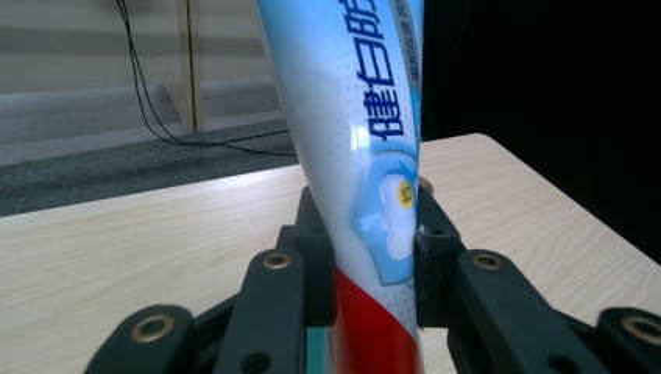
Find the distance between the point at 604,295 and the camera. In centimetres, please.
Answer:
~40.0 cm
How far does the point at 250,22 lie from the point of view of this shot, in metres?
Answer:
~1.284 m
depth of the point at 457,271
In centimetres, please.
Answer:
~7.3 cm
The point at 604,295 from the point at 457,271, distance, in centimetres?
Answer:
~45.6 cm
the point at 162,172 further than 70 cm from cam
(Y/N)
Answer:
Y
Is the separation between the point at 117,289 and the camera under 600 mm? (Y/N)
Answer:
Y
